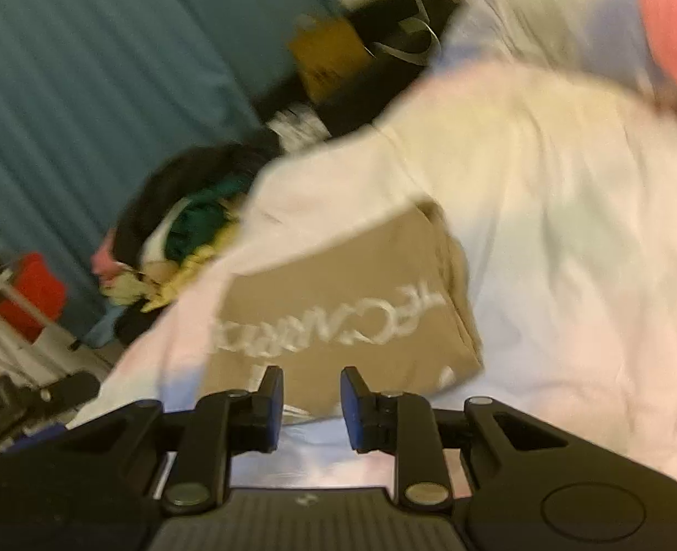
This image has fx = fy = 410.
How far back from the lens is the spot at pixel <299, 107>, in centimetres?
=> 145.3 centimetres.
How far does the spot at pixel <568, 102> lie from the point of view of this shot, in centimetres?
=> 39.4 centimetres.
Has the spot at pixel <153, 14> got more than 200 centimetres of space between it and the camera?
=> No.
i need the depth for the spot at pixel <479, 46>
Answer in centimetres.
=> 67.8 centimetres.
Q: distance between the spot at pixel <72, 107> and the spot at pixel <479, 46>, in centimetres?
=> 133.9 centimetres.
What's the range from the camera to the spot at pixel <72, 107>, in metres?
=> 1.164 metres.
